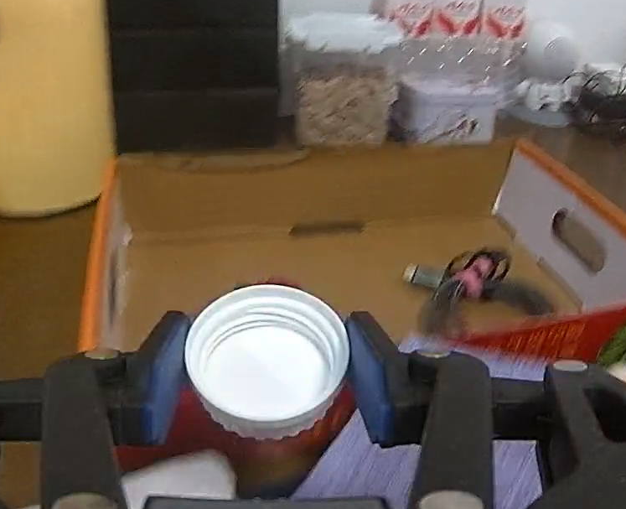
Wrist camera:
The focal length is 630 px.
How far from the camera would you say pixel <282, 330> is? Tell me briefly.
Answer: Around 5.6 in.
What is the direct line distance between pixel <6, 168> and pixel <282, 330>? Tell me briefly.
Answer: Straight line: 16.5 in.
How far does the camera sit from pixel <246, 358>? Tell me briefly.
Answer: Around 5.4 in.
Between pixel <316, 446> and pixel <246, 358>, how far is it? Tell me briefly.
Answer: Somewhere around 6.8 in.
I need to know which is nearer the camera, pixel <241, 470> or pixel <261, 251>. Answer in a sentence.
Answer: Pixel <241, 470> sits closer.
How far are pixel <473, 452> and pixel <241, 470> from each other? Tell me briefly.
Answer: 9.1 in
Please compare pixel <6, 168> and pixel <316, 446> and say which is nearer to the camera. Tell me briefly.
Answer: Pixel <316, 446>, it seems.
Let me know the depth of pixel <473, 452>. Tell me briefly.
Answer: Close to 3.0 in.
